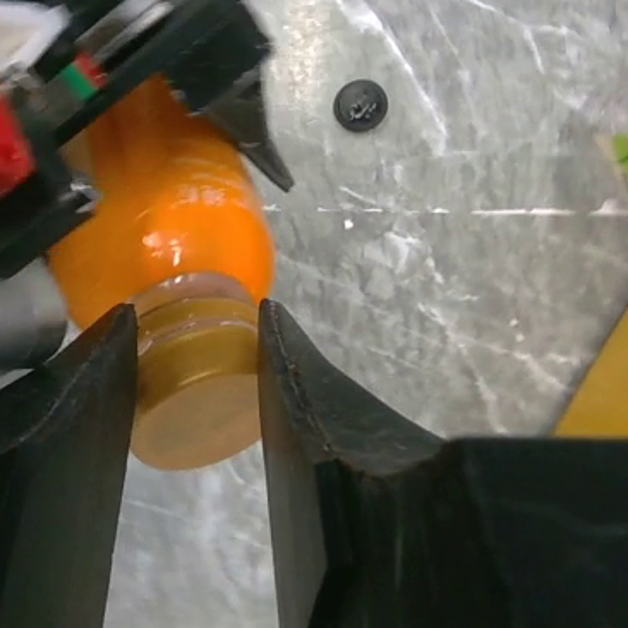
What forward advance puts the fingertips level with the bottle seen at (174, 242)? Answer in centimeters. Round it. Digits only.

2

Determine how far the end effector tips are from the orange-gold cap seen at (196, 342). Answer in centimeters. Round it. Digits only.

1

